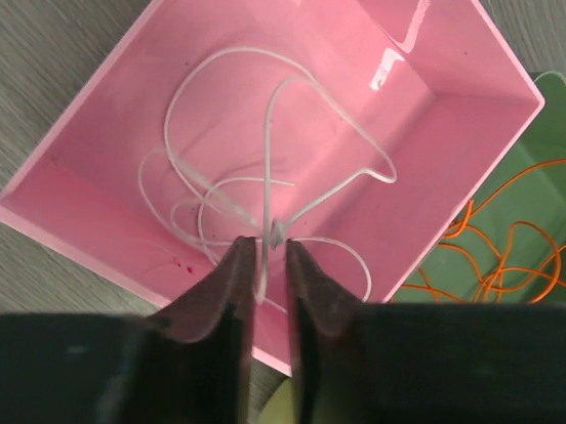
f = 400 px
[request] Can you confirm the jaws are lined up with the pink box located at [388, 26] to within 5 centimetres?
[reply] No.
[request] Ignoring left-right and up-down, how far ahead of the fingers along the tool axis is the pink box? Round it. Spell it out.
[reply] Twelve centimetres.
